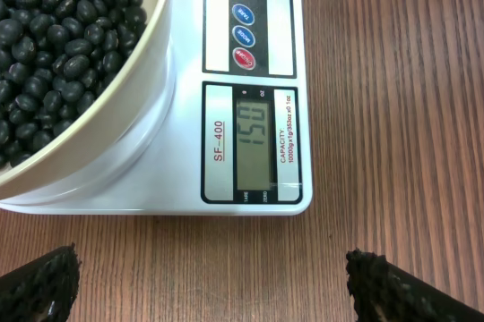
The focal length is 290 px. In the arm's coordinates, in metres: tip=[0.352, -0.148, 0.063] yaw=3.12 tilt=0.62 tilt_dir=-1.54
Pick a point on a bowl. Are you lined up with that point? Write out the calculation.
Bowl: at (103, 134)
Going straight down, the gripper lands at: (222, 240)
Offset right in the image ~ -0.034 m
Offset up in the image ~ 0.039 m
Image right, in the arm's axes = (cos(yaw), sin(yaw)) = (cos(3.12), sin(3.12)) = (-1.000, 0.022)
Image up, in the arm's axes = (-sin(yaw), cos(yaw)) = (-0.022, -1.000)
Move = offset right * image right + offset up * image up = -0.034 * (-1.000, 0.022) + 0.039 * (-0.022, -1.000) = (0.033, -0.040) m
Target = tip + move = (0.352, -0.148) + (0.033, -0.040) = (0.385, -0.188) m
Distance to move = sqrt(0.033**2 + (-0.040)**2) = 0.052 m
Lined up (within 0.02 m)? 0.052 >= 0.02, so no
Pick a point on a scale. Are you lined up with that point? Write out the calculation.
Scale: at (255, 98)
Going straight down, the gripper lands at: (222, 240)
Offset right in the image ~ 0.018 m
Offset up in the image ~ 0.080 m
Image right, in the arm's axes = (cos(yaw), sin(yaw)) = (cos(3.12), sin(3.12)) = (-1.000, 0.022)
Image up, in the arm's axes = (-sin(yaw), cos(yaw)) = (-0.022, -1.000)
Move = offset right * image right + offset up * image up = 0.018 * (-1.000, 0.022) + 0.080 * (-0.022, -1.000) = (-0.020, -0.080) m
Target = tip + move = (0.352, -0.148) + (-0.020, -0.080) = (0.332, -0.228) m
Distance to move = sqrt((-0.020)**2 + (-0.080)**2) = 0.082 m
Lined up (within 0.02 m)? 0.082 >= 0.02, so no
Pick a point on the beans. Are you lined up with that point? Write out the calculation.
Beans: at (22, 72)
Going straight down, the gripper lands at: (222, 240)
Offset right in the image ~ -0.084 m
Offset up in the image ~ 0.074 m
Image right, in the arm's axes = (cos(yaw), sin(yaw)) = (cos(3.12), sin(3.12)) = (-1.000, 0.022)
Image up, in the arm's axes = (-sin(yaw), cos(yaw)) = (-0.022, -1.000)
Move = offset right * image right + offset up * image up = -0.084 * (-1.000, 0.022) + 0.074 * (-0.022, -1.000) = (0.082, -0.076) m
Target = tip + move = (0.352, -0.148) + (0.082, -0.076) = (0.434, -0.224) m
Distance to move = sqrt(0.082**2 + (-0.076)**2) = 0.112 m
Lined up (within 0.02 m)? 0.112 >= 0.02, so no
